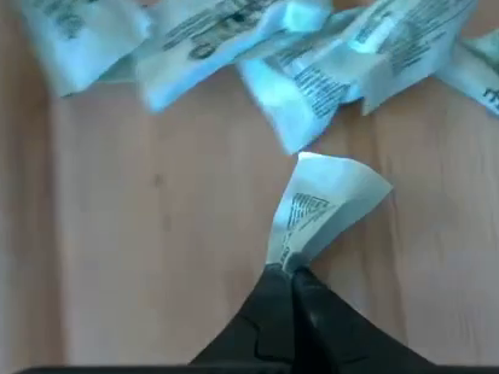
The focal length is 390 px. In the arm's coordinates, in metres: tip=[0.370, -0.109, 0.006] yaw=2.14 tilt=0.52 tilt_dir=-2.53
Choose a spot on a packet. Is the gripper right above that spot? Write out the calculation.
Packet: pixel (292, 246)
Where the gripper would land: (291, 289)
Offset right in the picture ≈ -0.001 m
Offset up in the picture ≈ 0.012 m
Picture right, in the arm's axes = (cos(yaw), sin(yaw)) = (cos(2.14), sin(2.14)) = (-0.539, 0.842)
Picture up, in the arm's axes = (-sin(yaw), cos(yaw)) = (-0.842, -0.539)
Move = offset right × picture right + offset up × picture up = -0.001 × (-0.539, 0.842) + 0.012 × (-0.842, -0.539) = (-0.010, -0.007) m
Goal = tip + move = (0.370, -0.109) + (-0.010, -0.007) = (0.360, -0.116) m
Length of the move = √((-0.010)² + (-0.007)²) = 0.012 m
Lined up (within 0.02 m)? 0.012 < 0.02, so yes
